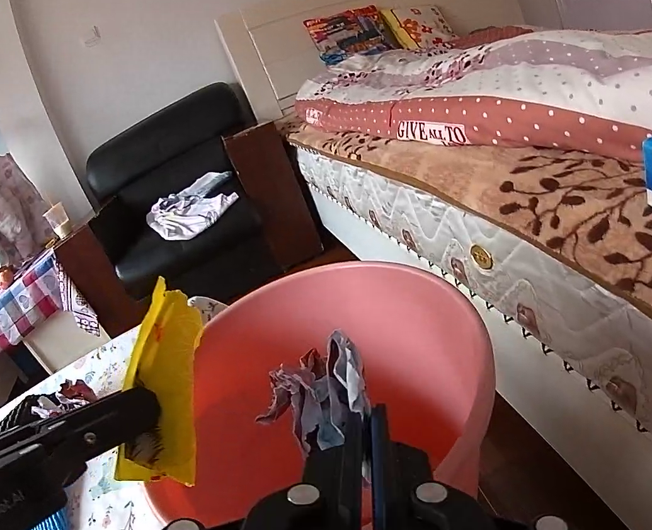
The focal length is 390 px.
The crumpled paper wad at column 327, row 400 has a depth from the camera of 13 centimeters.
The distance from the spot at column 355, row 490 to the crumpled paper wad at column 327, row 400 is 6 centimeters.
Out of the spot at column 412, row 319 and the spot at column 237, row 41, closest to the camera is the spot at column 412, row 319.
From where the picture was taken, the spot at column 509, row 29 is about 158 centimeters away.
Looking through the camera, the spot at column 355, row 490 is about 8 centimeters away.
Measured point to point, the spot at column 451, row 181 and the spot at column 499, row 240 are 10 centimeters apart.
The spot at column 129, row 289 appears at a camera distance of 126 centimeters.
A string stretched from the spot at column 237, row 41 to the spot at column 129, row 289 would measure 123 centimeters.
